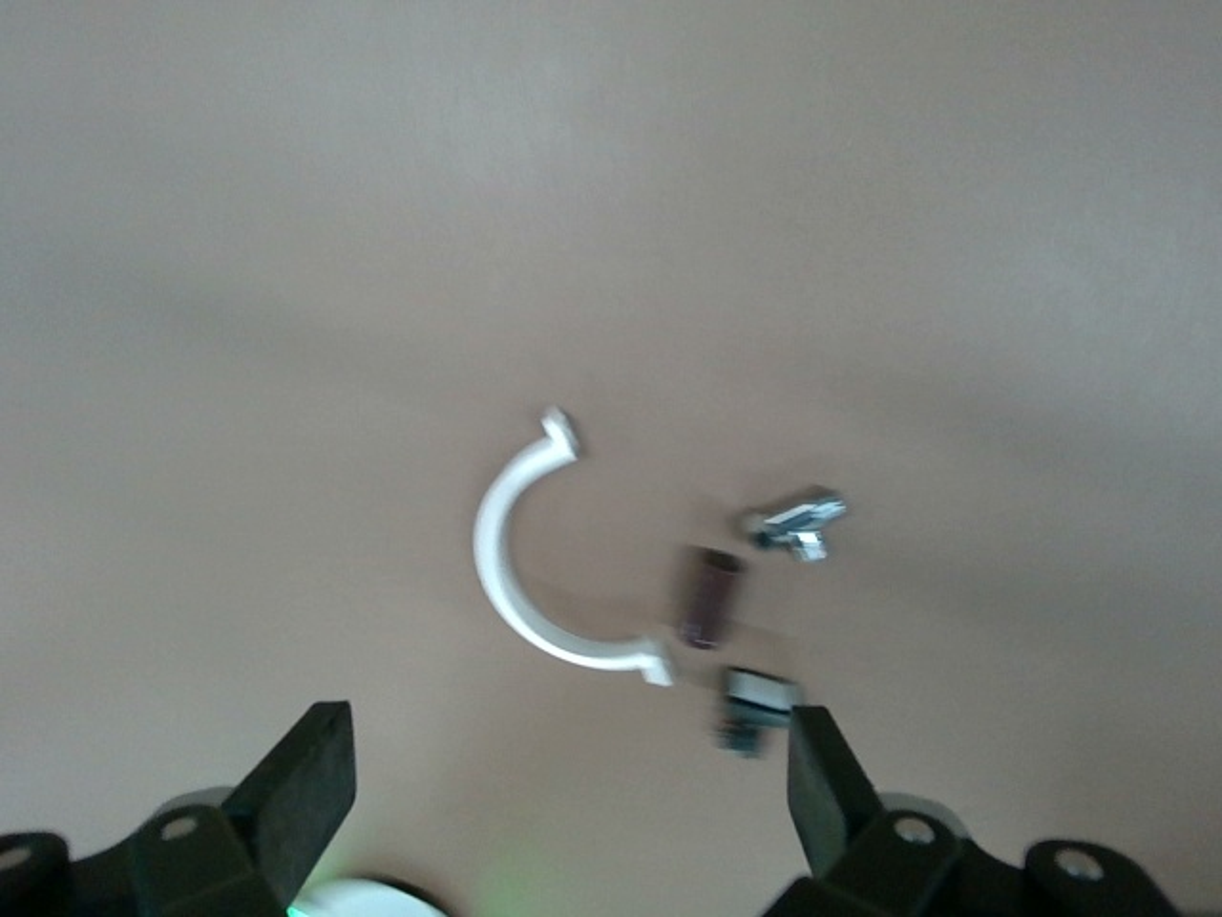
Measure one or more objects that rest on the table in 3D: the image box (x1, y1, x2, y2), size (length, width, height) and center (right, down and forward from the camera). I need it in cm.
shiny metal fitting: [741, 487, 848, 564], [5.5, 4.8, 1.7], [11.7, 3.8, 47.4] cm
white curved plastic handle: [474, 407, 674, 686], [20.1, 10.0, 2.0], [-3.7, 7.5, 50.6] cm
dark brown cylinder: [680, 548, 747, 650], [6.3, 3.0, 2.5], [6.6, 9.3, 49.4] cm

